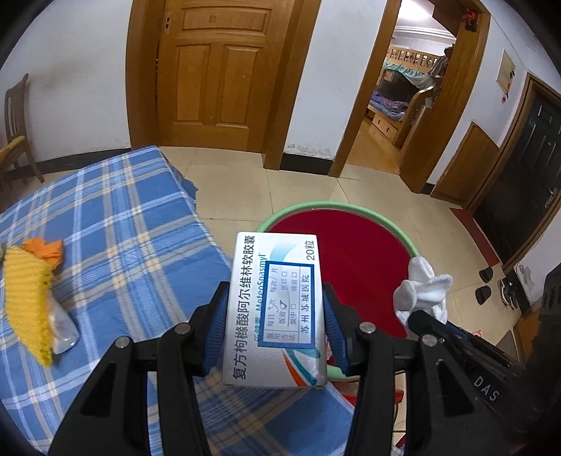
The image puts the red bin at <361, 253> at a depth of 34.4 cm.
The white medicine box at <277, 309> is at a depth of 10.2 cm.
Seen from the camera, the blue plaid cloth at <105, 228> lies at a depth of 18.0 cm.
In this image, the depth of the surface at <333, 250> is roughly 36.4 cm.
